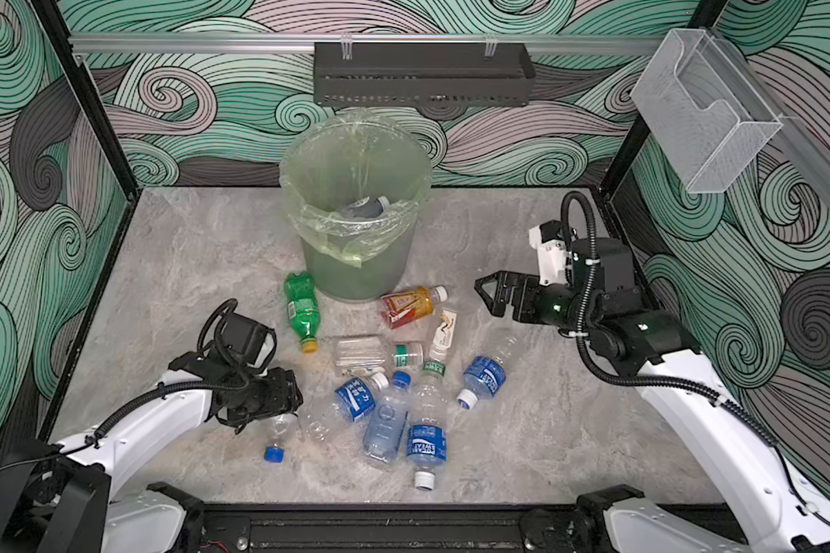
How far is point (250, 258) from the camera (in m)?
1.103
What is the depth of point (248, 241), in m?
1.135
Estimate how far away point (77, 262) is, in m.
1.048
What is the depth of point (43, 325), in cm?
93.2
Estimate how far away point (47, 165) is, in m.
0.946
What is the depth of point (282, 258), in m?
1.104
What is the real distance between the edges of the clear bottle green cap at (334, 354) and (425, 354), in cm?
17.6
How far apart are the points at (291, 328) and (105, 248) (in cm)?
51.9
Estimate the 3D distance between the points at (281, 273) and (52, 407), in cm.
49.6
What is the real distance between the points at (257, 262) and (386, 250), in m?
0.351
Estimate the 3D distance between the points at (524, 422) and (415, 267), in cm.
36.7
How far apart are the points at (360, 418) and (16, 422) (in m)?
0.584
